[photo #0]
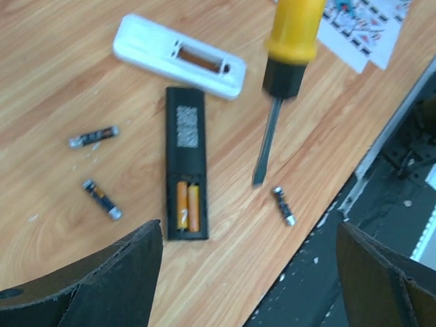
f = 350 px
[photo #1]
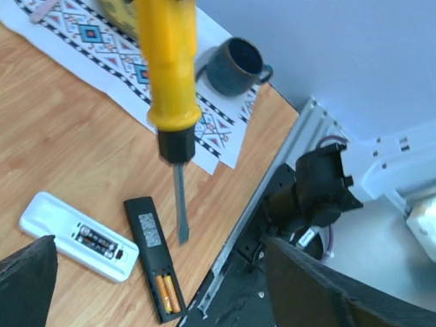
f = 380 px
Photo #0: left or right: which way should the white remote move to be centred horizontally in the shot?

right

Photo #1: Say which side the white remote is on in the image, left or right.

left

